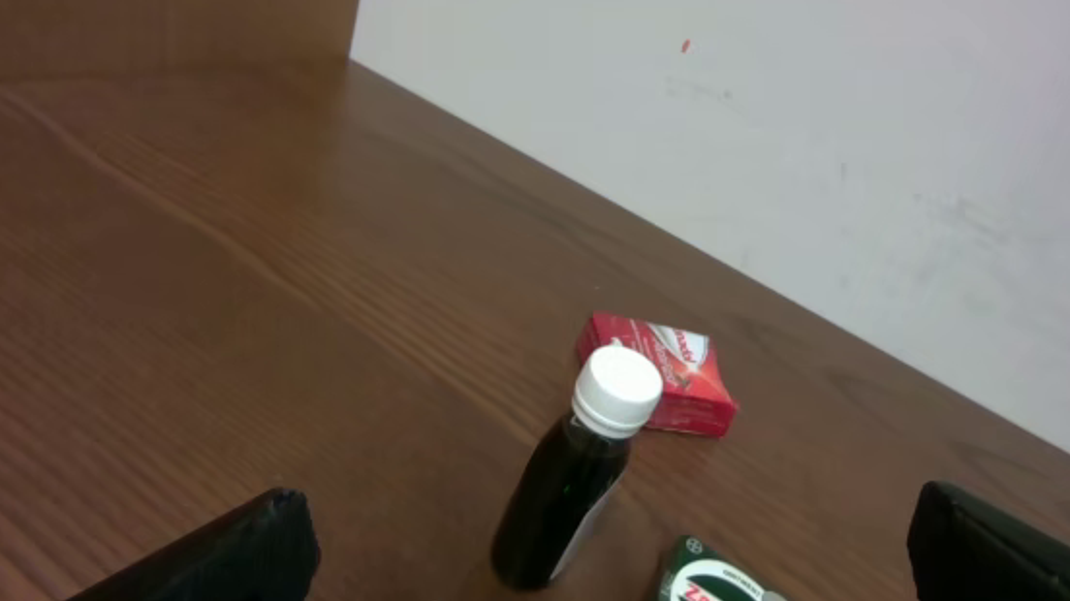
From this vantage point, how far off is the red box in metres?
0.371 m, roughly.
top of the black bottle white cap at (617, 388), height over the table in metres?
It reaches 0.114 m.
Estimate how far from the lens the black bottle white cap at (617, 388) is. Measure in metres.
Its depth is about 0.219 m.
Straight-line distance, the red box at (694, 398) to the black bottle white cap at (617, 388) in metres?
Roughly 0.162 m in a straight line.
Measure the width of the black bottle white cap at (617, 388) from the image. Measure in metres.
About 0.029 m.
